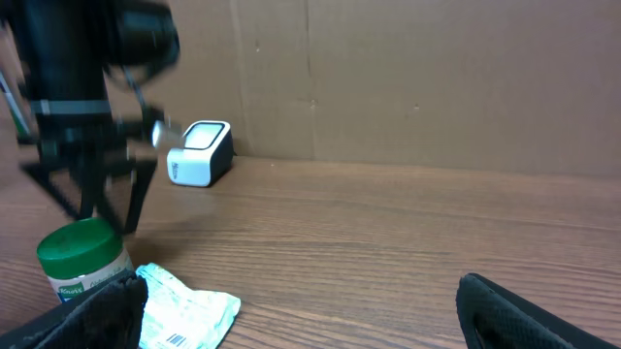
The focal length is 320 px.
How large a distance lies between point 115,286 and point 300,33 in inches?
22.08

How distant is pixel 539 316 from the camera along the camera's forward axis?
6.9cm

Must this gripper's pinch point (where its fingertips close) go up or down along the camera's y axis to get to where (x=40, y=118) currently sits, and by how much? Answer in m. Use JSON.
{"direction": "up", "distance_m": 0.081}

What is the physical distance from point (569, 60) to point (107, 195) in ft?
2.10

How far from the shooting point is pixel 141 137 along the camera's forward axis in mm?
299

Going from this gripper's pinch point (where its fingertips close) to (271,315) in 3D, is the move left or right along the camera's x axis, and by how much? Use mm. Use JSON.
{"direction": "left", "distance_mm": 36}

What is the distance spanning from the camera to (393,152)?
61.0 centimetres

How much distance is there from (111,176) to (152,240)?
0.605 ft

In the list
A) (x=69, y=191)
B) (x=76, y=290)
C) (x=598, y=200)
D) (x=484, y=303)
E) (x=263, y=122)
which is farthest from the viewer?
(x=263, y=122)

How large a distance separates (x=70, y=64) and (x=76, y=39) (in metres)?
0.02

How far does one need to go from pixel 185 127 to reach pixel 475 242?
61.6 cm

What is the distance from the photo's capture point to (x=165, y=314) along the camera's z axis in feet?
0.96

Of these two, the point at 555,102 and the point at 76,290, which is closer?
the point at 76,290

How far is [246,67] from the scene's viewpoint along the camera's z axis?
0.62 m

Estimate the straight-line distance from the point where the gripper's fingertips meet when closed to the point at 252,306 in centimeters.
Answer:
25.3

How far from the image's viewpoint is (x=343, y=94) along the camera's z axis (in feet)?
1.93

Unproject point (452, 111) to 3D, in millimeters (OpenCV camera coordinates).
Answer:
(255, -108, 551)

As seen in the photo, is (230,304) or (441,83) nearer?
(230,304)

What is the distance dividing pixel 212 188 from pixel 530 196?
525 mm

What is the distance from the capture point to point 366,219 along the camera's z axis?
0.45m

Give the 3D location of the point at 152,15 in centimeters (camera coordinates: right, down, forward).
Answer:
(-14.8, -15.0, 29.8)

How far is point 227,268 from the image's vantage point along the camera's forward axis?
0.37m

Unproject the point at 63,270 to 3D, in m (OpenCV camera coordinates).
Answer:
(-0.215, 0.086, 0.274)

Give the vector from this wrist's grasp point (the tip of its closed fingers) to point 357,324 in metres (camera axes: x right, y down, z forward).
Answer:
(0.047, 0.108, 0.202)

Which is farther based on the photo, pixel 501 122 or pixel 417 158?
pixel 417 158

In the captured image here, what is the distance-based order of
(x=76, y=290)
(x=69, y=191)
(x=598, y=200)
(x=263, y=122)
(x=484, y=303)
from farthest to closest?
(x=263, y=122) → (x=598, y=200) → (x=69, y=191) → (x=76, y=290) → (x=484, y=303)

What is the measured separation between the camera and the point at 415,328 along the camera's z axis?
29.0cm
